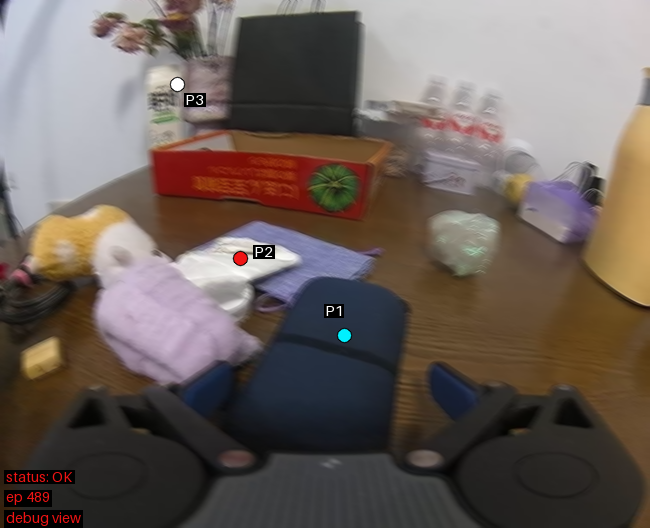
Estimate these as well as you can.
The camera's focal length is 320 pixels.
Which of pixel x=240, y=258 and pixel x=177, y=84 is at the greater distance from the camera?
pixel x=177, y=84
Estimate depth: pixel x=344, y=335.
16.0 cm
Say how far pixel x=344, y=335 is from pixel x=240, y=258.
11.2 cm
